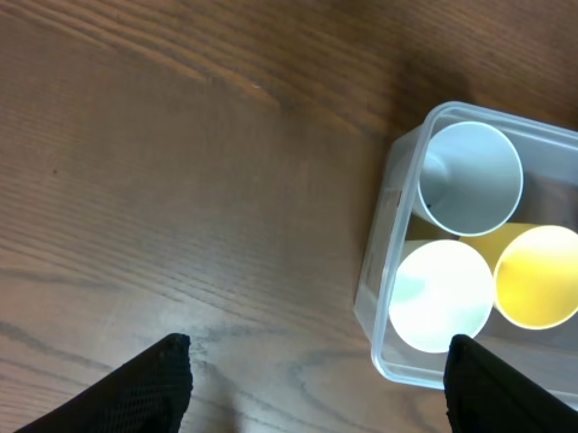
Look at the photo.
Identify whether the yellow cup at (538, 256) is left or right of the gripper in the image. right
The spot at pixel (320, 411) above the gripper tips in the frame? no
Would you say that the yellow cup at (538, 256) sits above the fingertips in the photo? yes
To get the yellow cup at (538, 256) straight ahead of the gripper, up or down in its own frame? down
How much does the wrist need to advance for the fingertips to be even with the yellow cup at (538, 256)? about 174 millimeters
